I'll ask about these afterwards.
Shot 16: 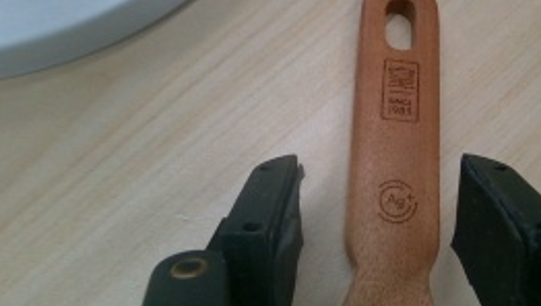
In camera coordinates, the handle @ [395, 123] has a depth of 124 mm.
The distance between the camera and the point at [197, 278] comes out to 67 mm.
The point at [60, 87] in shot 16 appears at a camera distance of 143 mm.
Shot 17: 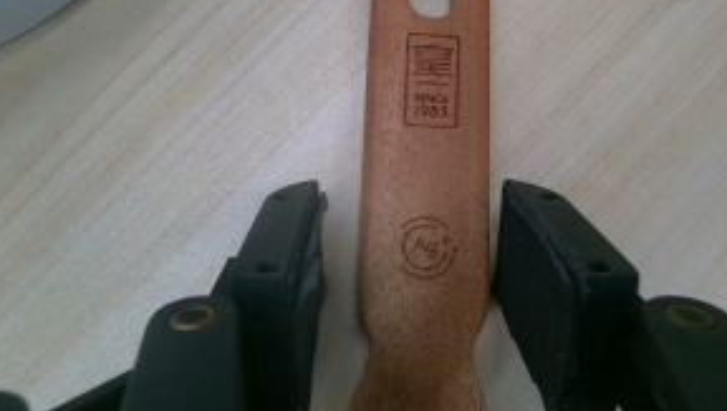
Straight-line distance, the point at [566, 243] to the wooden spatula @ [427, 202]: 36 mm.
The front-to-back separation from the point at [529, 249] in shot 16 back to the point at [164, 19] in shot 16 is 87 mm.
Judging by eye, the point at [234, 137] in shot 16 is 135 mm from the camera.
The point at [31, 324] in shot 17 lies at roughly 109 mm from the camera.
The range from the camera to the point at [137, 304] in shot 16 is 119 mm.
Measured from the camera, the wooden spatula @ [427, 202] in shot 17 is 107 mm away.
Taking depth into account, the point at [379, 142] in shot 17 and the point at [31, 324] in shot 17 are 78 mm apart.
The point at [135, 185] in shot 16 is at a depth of 131 mm.
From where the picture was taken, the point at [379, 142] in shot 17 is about 108 mm away.
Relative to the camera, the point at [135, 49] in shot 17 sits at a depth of 119 mm.
